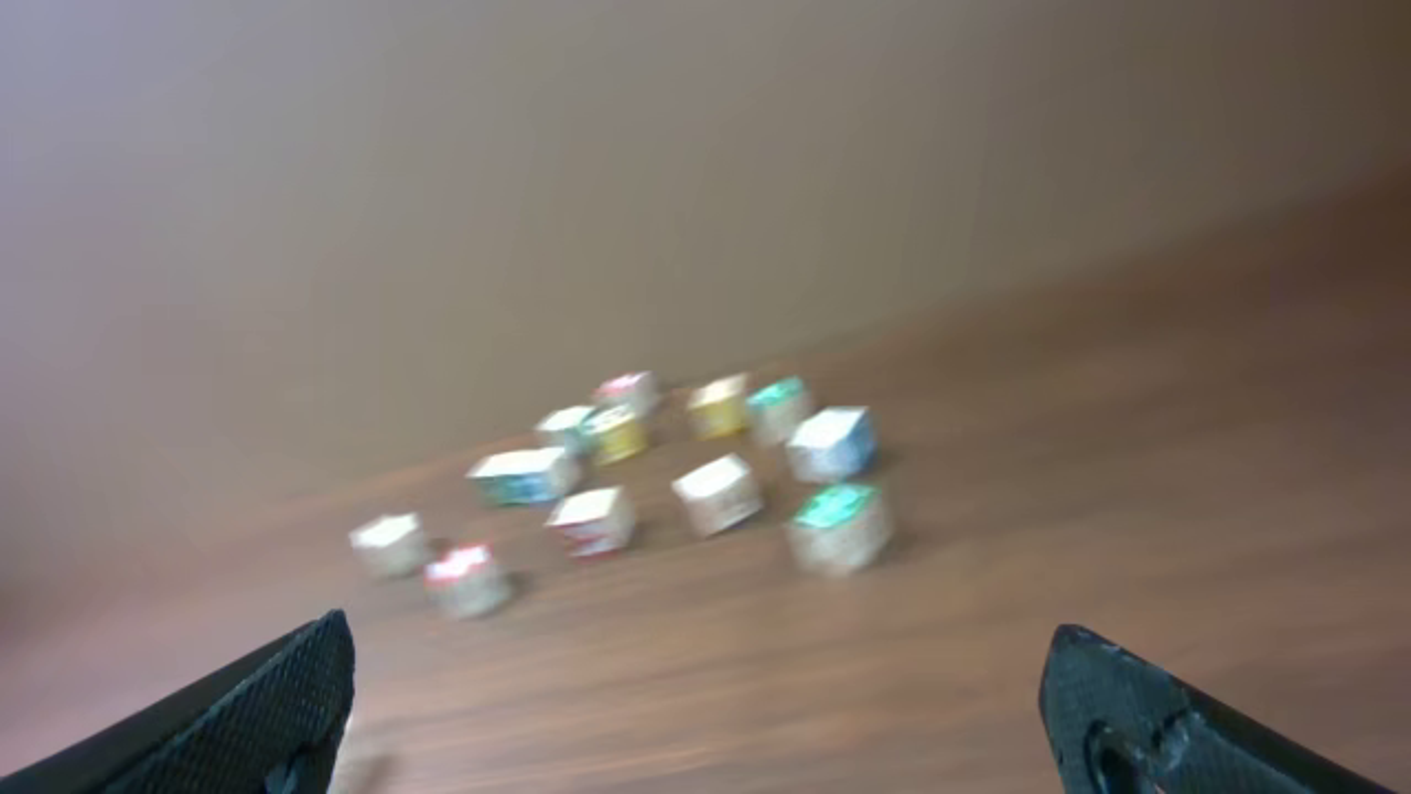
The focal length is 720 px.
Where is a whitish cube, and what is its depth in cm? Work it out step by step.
Location: (841, 528)
Edge pixels: (820, 493), (858, 568)
Span in pixels = √((858 - 820)² + (568 - 493)²) = 84 px
True span ≈ 4.2 cm
Depth = focal length × true span / span in pixels = 720 × 4.2 / 84 = 36.0 cm
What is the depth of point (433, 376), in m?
0.659
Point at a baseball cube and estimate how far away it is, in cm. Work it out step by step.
Location: (717, 492)
Edge pixels: (688, 511), (752, 477)
Span in pixels = √((752 - 688)² + (511 - 477)²) = 72 px
True span ≈ 4.4 cm
Depth = focal length × true span / span in pixels = 720 × 4.4 / 72 = 44.0 cm
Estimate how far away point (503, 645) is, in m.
0.408
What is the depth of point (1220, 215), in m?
0.557
